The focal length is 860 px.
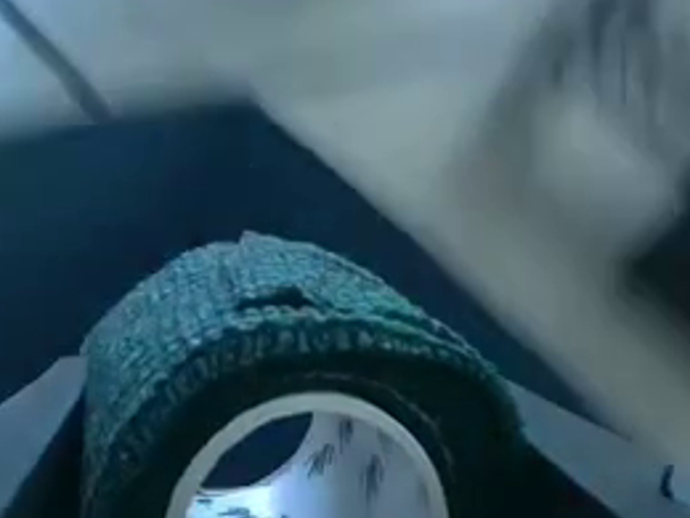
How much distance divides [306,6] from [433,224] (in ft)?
3.459

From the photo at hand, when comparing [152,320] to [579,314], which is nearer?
[152,320]

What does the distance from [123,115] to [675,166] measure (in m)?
2.905

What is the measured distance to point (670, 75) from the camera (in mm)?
2736

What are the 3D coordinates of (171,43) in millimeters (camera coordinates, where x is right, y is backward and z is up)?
(-524, -2540, 643)

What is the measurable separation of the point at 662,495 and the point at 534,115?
130.68 inches

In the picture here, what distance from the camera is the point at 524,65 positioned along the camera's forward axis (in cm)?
363.2

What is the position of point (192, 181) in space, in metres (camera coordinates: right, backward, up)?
(-0.073, -0.405, 0.037)

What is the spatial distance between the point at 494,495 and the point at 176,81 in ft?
8.038

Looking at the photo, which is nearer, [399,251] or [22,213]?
[22,213]

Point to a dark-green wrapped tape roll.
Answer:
(293,460)

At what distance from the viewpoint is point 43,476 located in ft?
0.240

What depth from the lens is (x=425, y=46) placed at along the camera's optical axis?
131.26 inches

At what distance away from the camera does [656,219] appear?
322.9cm

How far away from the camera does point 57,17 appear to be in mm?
2360

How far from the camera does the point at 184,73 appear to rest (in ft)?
8.076

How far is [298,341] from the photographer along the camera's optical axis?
0.077m
